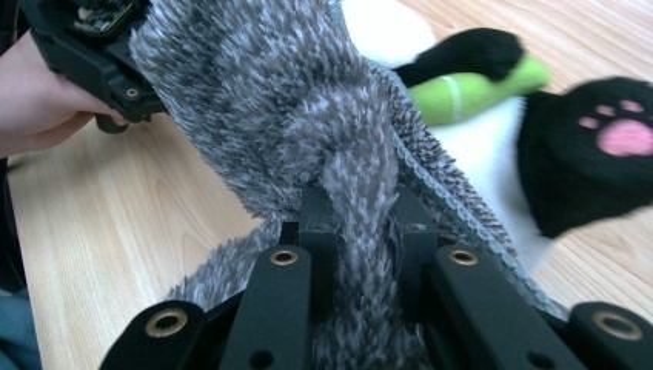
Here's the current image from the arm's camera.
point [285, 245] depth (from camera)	7 centimetres
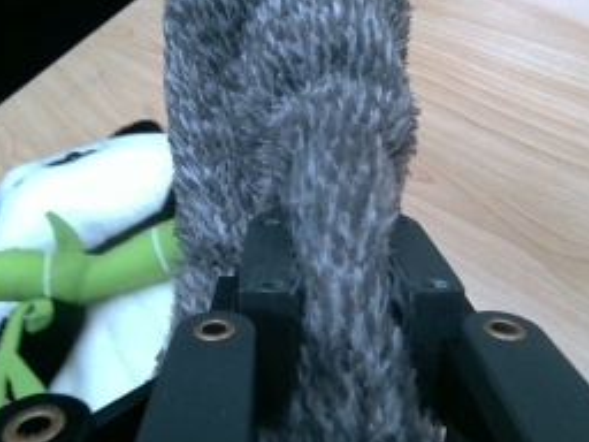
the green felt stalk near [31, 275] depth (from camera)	16 centimetres
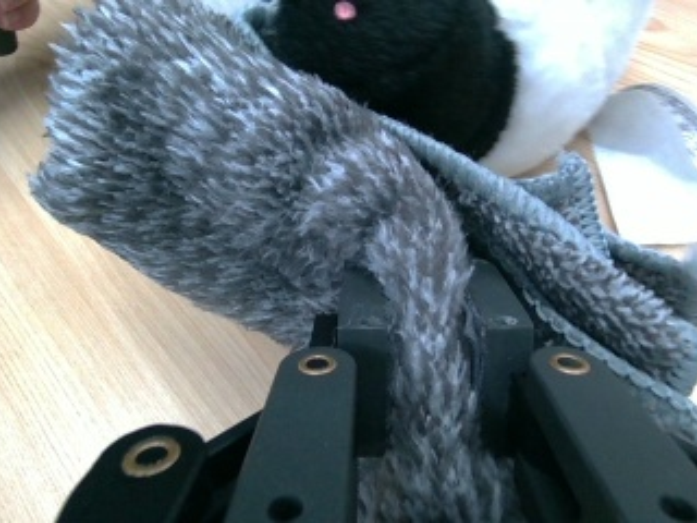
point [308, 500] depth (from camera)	5 centimetres
